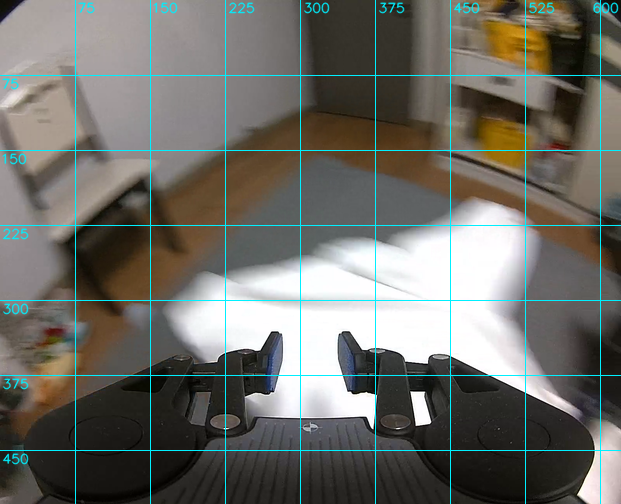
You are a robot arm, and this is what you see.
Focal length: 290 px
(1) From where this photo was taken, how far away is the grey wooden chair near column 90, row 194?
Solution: 783 mm.
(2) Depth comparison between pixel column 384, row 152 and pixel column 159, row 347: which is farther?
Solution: Pixel column 384, row 152.
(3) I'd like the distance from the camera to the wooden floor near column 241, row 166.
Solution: 1556 mm.
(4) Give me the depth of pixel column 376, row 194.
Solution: 472 mm.
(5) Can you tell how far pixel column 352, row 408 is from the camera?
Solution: 249 mm.
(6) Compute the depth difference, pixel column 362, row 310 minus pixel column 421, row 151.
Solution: -1261 mm.
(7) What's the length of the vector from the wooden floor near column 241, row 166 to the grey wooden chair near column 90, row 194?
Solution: 920 mm.
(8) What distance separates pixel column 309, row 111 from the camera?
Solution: 2107 mm.
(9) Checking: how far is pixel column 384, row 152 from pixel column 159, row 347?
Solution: 1608 mm.
